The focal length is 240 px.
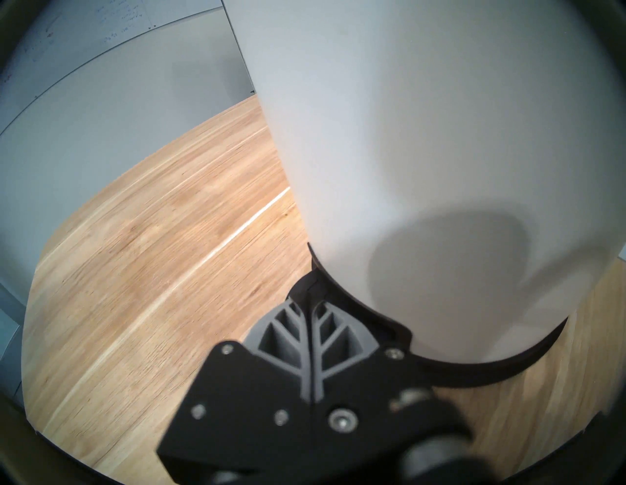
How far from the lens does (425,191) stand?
0.206ft

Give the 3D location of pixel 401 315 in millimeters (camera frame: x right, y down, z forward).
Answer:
(35, 30, 87)

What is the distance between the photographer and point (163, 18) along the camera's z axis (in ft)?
4.013

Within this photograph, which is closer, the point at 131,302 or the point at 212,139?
the point at 131,302

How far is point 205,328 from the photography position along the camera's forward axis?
16.7 cm

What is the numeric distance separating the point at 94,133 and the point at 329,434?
1935 mm

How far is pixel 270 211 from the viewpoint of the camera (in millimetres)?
246

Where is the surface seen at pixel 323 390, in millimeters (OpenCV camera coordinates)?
(4, 41, 60)

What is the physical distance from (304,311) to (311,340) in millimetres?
17

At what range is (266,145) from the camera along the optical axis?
1.227 ft

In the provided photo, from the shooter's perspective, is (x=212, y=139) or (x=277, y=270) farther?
(x=212, y=139)

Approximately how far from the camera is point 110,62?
1.127 meters

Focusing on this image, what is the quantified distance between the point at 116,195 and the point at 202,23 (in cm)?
181.7

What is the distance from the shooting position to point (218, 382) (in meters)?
0.061

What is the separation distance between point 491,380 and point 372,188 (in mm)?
113

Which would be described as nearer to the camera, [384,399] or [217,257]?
[384,399]

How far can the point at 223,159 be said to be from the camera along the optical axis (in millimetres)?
383

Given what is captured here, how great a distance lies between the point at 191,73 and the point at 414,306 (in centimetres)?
209.3

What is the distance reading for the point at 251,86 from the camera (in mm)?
1919

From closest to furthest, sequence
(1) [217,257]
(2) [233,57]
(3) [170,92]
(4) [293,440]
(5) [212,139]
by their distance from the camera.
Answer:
(4) [293,440] < (1) [217,257] < (5) [212,139] < (3) [170,92] < (2) [233,57]

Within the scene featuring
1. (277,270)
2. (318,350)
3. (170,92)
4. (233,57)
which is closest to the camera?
(318,350)

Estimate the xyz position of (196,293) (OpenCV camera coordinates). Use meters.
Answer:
(-0.094, 0.048, 0.193)

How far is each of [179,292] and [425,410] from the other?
0.205 metres
